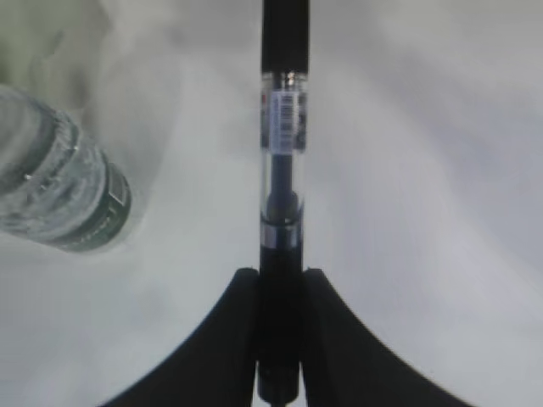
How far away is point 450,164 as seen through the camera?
0.321m

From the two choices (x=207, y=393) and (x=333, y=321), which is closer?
(x=207, y=393)

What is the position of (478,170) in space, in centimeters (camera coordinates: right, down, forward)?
(15.8, -1.5, 32.2)

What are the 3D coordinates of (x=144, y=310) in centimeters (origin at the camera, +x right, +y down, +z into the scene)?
(-8.4, 7.9, 27.5)

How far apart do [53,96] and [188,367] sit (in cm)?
29.3

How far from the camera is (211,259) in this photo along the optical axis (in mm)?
288

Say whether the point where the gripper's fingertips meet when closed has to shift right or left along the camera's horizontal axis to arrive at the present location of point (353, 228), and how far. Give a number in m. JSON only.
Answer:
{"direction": "right", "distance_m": 0.057}

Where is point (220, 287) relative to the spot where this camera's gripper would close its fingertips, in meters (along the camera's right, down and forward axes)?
(-0.037, 0.035, 0.162)

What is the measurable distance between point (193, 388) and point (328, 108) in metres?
0.282

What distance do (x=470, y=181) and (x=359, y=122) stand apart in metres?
0.095

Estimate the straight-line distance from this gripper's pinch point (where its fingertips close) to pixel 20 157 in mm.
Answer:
111

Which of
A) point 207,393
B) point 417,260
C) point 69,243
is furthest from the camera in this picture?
point 417,260

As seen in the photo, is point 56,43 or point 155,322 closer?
point 155,322

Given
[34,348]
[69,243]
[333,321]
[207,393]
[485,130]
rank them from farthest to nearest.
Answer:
1. [485,130]
2. [34,348]
3. [69,243]
4. [333,321]
5. [207,393]

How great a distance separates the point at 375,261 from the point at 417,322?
0.159 ft

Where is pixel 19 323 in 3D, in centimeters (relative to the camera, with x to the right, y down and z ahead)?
(-16.0, 8.5, 26.7)

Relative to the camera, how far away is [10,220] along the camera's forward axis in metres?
0.172

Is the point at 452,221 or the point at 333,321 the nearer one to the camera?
the point at 333,321

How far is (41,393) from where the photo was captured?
0.847ft

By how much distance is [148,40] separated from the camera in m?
0.325

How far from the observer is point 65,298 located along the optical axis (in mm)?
273

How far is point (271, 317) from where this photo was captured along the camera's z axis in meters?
0.103

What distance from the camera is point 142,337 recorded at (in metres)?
0.271

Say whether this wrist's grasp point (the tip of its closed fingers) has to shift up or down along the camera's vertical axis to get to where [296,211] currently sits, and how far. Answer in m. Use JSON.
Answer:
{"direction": "up", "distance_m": 0.026}

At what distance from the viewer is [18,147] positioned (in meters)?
0.153

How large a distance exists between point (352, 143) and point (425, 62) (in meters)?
0.097

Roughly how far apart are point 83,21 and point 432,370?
35.7 centimetres
